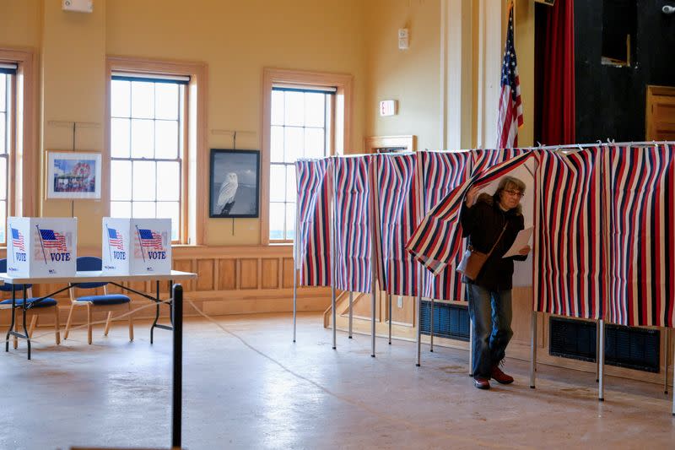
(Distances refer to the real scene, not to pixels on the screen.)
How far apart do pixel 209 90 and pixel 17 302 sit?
11.8ft

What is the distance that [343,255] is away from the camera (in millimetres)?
7664

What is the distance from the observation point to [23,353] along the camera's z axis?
7520mm

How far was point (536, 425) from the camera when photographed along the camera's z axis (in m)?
5.18

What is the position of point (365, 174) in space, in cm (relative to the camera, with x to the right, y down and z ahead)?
(24, -44, 743)

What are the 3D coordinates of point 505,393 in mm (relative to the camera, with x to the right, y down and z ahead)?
(1195, 1192, 6102)

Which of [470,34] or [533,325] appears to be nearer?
[533,325]

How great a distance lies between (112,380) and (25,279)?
46.4 inches

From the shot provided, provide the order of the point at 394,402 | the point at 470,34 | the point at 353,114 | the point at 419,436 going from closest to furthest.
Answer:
the point at 419,436 < the point at 394,402 < the point at 470,34 < the point at 353,114

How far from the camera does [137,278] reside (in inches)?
283

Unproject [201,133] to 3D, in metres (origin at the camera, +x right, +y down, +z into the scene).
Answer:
(-1.62, -1.08, 10.20)

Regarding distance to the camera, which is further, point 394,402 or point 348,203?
point 348,203

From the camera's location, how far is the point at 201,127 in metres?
10.2

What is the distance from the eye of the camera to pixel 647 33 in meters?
9.69

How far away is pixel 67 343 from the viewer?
8125mm

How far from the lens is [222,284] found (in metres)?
10.5

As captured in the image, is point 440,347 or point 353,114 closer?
point 440,347

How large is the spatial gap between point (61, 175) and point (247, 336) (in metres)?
2.76

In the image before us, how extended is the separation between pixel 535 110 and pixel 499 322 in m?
3.85

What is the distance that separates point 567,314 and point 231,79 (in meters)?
5.79

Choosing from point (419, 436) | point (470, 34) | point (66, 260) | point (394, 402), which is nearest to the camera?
point (419, 436)

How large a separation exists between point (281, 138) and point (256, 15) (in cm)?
154

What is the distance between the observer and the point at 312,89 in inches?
435
